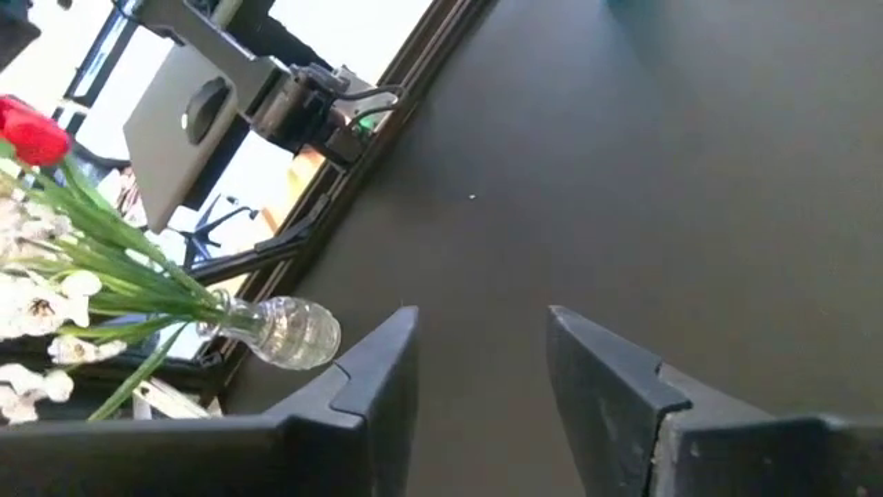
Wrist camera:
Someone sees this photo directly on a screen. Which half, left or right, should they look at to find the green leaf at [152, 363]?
left
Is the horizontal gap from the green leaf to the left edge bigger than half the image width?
no
